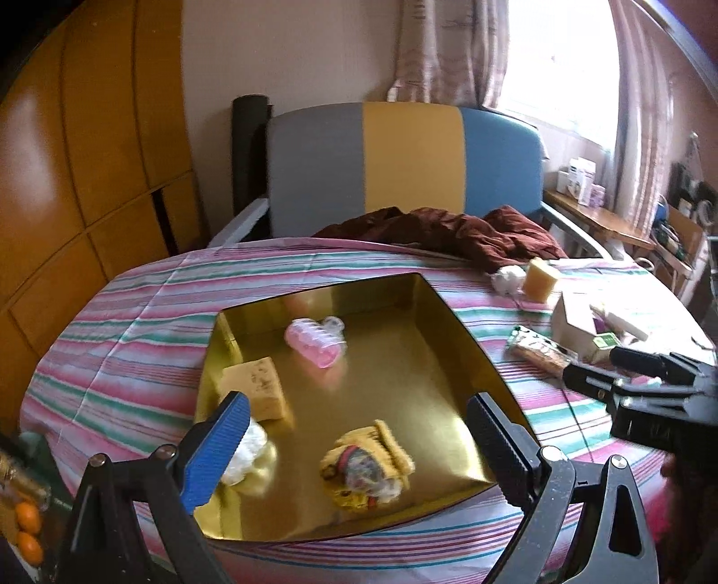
Which is nearer to us in this shot, the spot at (366, 462) or the gold tray at (471, 341)? Return JSON.
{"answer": "spot at (366, 462)"}
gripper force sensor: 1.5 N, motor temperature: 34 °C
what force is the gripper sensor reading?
the gripper force sensor reads 1.5 N.
From this vantage point, how far off is the pink hair roller at (316, 343), in inches? Roughly is fine. Return JSON.
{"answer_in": 12}
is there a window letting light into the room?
yes, there is
Straight-line distance, the gold tray at (471, 341) to the pink hair roller at (316, 343), in inches? Roughly is fine. Return JSON.
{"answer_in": 7}
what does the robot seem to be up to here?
it seems to be moving small items into or out of a shallow container.
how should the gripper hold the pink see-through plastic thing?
gently, without squeezing hard
